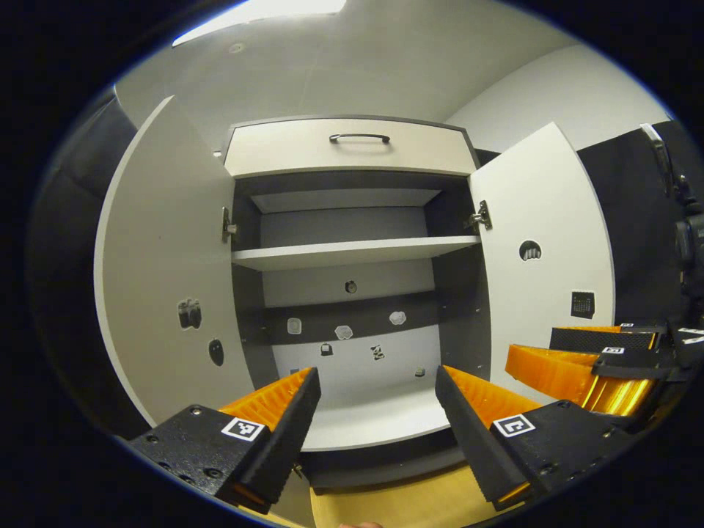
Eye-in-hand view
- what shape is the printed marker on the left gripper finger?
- it's a square with a black and white pattern.
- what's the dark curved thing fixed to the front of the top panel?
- a drawer handle
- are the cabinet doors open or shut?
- both cabinet doors are wide open.
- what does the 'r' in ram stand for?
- random
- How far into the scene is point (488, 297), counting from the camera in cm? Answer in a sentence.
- It's about 40.0 cm away.
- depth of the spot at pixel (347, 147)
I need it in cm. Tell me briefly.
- Roughly 37.6 cm from the viewpoint.
